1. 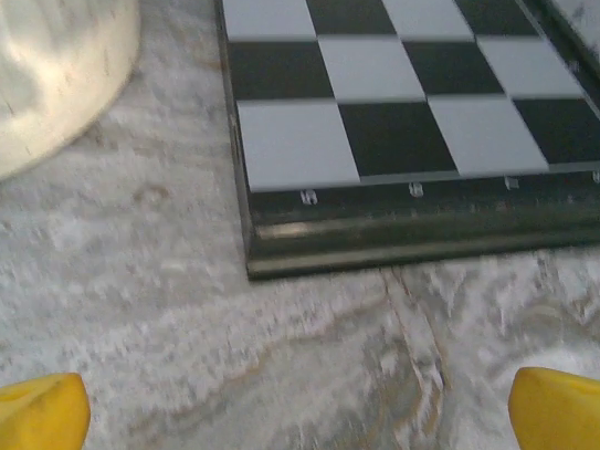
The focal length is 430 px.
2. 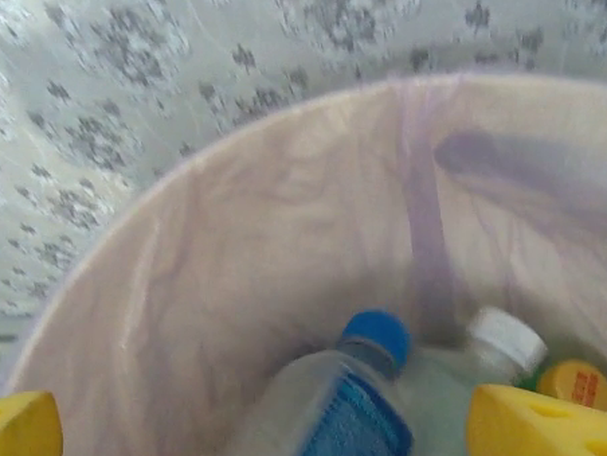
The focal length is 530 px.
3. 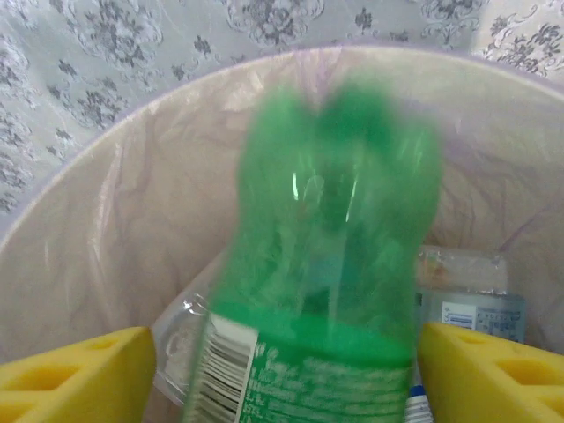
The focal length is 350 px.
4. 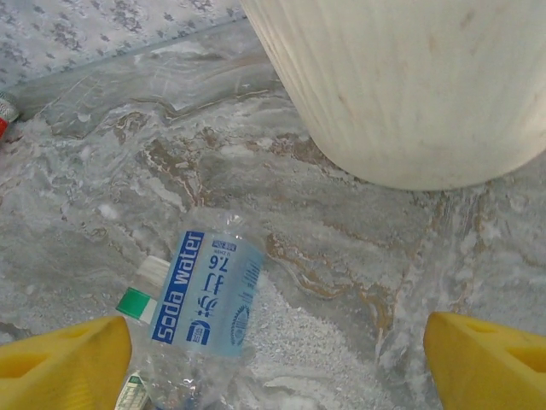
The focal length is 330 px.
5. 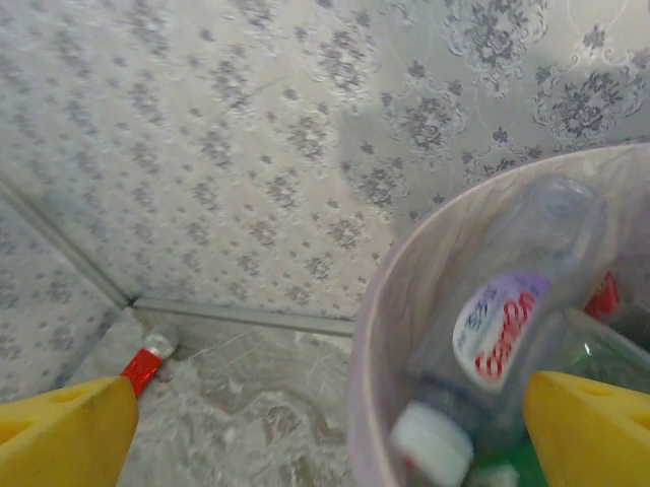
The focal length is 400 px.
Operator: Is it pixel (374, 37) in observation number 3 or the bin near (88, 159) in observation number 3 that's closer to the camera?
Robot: The bin near (88, 159) in observation number 3 is in front.
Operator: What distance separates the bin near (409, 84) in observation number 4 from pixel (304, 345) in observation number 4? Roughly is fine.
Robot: Roughly 18 cm.
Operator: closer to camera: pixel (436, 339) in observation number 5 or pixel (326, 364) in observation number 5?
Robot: The nearer one is pixel (436, 339) in observation number 5.
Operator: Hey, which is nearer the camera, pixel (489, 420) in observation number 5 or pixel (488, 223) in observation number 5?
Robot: Pixel (489, 420) in observation number 5 sits closer.
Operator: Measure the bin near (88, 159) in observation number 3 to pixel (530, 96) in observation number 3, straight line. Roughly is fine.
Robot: That's roughly 20 cm.
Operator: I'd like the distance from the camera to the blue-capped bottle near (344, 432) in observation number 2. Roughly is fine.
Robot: Looks like 18 cm.
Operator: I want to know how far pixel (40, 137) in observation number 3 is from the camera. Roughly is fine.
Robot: Somewhere near 34 cm.
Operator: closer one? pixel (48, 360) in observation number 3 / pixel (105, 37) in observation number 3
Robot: Pixel (48, 360) in observation number 3, it seems.
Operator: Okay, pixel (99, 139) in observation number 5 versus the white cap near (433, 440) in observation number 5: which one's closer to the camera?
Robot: The white cap near (433, 440) in observation number 5 is closer to the camera.
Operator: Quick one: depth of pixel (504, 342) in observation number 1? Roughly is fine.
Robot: It's roughly 17 cm from the lens.
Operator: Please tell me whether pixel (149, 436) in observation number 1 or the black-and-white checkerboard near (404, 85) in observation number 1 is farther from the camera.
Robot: I think the black-and-white checkerboard near (404, 85) in observation number 1.
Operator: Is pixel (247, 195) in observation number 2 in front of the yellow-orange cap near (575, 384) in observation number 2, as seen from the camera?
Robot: Yes.
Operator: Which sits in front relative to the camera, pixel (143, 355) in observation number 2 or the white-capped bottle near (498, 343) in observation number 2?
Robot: The closer one is pixel (143, 355) in observation number 2.
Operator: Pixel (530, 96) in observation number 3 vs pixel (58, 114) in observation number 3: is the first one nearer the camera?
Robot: Yes.
